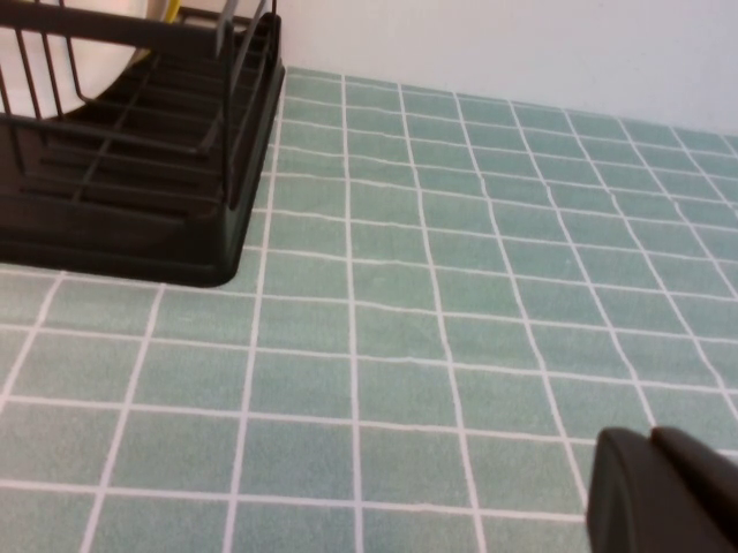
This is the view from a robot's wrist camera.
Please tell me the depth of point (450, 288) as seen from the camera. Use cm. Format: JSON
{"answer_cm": 41.5}

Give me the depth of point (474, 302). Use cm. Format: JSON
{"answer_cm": 40.8}

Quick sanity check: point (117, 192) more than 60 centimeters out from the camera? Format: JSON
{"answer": false}

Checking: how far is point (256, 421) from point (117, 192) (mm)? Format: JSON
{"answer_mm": 145}

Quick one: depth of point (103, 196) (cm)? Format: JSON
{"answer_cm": 36.5}

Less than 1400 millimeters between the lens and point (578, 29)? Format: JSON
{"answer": true}

